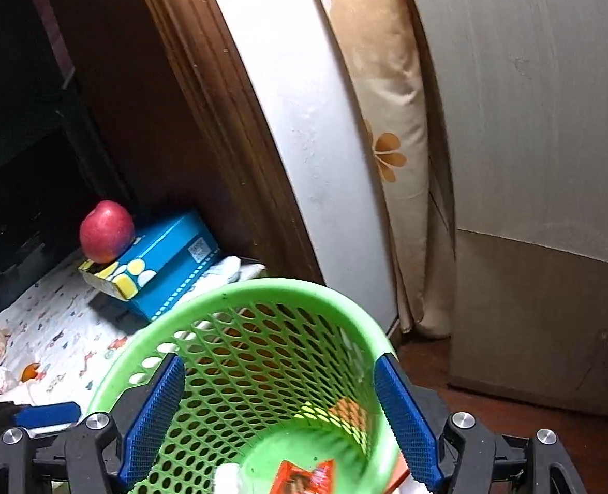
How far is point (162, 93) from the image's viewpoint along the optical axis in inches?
12.84

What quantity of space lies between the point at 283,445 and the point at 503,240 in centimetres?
44.8

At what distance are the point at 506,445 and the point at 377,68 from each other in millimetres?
538

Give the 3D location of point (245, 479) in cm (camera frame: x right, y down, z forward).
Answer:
(-7.1, 30.0, 32.8)

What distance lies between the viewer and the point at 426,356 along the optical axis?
861mm

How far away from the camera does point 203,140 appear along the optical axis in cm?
34.3

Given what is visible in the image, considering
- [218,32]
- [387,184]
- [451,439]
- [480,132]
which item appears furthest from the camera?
[387,184]

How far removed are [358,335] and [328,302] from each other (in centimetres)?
4.1

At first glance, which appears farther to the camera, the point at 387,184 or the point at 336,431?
the point at 387,184

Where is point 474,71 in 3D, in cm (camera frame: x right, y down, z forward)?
(21.8, -22.5, 31.6)

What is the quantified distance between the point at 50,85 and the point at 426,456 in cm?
113.1

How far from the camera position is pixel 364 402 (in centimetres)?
24.9

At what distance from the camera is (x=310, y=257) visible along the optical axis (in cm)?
48.7

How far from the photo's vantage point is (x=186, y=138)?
14.02 inches

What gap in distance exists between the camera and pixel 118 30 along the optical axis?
29.0 cm

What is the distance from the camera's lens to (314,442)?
0.37 metres

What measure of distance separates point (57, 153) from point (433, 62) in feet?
3.31

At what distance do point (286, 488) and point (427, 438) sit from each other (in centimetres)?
34.4

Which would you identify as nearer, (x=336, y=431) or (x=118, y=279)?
(x=118, y=279)

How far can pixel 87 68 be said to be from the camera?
38.1cm

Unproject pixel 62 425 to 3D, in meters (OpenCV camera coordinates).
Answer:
(-0.191, 0.140, 0.169)

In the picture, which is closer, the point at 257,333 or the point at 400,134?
the point at 257,333

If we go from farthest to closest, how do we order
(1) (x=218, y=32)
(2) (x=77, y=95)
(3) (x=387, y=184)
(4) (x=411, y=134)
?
(2) (x=77, y=95)
(3) (x=387, y=184)
(4) (x=411, y=134)
(1) (x=218, y=32)
